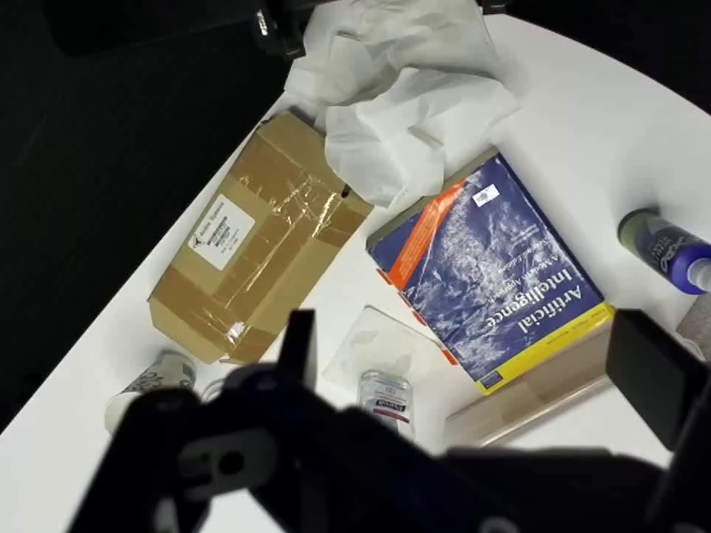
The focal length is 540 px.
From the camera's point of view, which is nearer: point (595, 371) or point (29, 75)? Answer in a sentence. I'd say point (595, 371).
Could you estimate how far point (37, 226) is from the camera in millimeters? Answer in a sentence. It's 1540 mm away.
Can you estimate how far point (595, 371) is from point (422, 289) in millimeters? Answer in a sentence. I'd say 217 mm.
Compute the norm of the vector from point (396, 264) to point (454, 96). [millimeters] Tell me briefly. Close to 200 mm.
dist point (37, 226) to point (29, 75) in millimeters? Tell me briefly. Looks like 405 mm.
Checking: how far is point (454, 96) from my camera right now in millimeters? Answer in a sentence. Its depth is about 572 mm.
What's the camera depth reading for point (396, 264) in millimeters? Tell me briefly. 648 mm or so.
